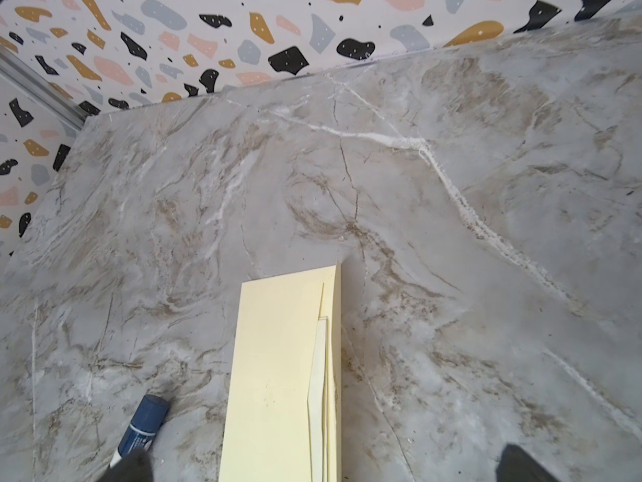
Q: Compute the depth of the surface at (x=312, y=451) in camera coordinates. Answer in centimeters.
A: 26.0 cm, roughly.
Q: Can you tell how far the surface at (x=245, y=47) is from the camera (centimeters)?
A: Roughly 50.4 cm from the viewpoint.
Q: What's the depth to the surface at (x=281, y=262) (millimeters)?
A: Roughly 355 mm.
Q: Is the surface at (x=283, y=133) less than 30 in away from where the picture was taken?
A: Yes
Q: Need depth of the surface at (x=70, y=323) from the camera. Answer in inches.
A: The surface at (x=70, y=323) sits about 18.4 in away.
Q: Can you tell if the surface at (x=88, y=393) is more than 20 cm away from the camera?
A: Yes
